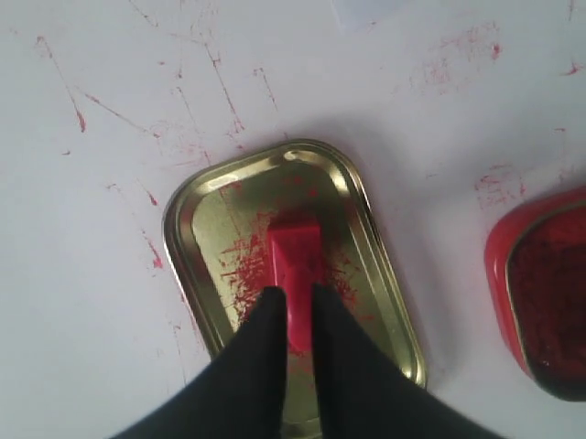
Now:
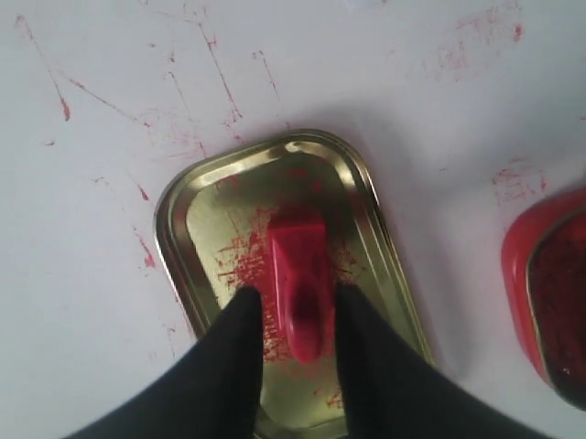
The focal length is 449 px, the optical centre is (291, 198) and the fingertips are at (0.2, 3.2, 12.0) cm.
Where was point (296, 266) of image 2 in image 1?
[293, 266]
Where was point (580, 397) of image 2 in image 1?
[560, 388]
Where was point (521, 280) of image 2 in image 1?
[501, 278]
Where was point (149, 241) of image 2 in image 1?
[158, 244]
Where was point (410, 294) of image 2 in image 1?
[400, 291]
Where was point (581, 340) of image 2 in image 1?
[560, 335]
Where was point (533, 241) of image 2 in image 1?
[512, 242]
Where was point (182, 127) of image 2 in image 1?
[189, 138]
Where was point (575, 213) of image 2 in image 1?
[550, 215]
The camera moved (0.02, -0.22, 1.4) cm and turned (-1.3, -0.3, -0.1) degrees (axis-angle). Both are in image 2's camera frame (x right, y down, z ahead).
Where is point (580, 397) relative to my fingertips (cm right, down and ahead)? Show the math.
Match in image 1: (560, 388)
Lens distortion: small
With the camera's turn undone = (560, 388) rotated by (1.3, 0.3, 0.1) degrees = (560, 377)
Disparity in x = 560 − 580 = -20 px
Pixels from centre = 560 − 291 = 269 px
Depth = (focal length × move right − pixels from centre × move ahead) / disparity = (449 × 0.02 − 269 × 1.4) / (-20) = (8.98 − 376.6) / (-20) = -367.62 / (-20) = 18.4 cm
Right of the camera ≈ 11.7 cm
Down from the camera ≈ 8.1 cm
From the fingertips = (right, down, depth) − fingertips = (11.7, 8.1, 18.4) − (0.2, 3.2, 12.0) = (11.5, 4.9, 6.4) cm
Would closing now pinch that exact spot? no
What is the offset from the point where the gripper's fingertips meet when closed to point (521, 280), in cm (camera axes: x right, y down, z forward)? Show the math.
Match in image 1: (501, 278)
Lens distortion: small
With the camera's turn undone = (501, 278) rotated by (1.3, 0.3, 0.1) degrees = (503, 268)
Disparity in x = 503 − 521 = -18 px
Pixels from centre = 503 − 291 = 212 px
Depth = (focal length × move right − pixels from centre × move ahead) / disparity = (449 × 0.02 − 212 × 1.4) / (-18) = (8.98 − 296.8) / (-18) = -287.82 / (-18) = 16.0 cm
Right of the camera = (x − centre x) × depth / focal length = (521 − 291) × 16.0 / 449 = 8.2 cm
Down from the camera = (y − centre y) × depth / focal length = (280 − 198) × 16.0 / 449 = 2.9 cm
From the fingertips = (right, down, depth) − fingertips = (8.2, 2.9, 16.0) − (0.2, 3.2, 12.0) = (8.0, -0.3, 4.0) cm
Would closing now pinch that exact spot? no
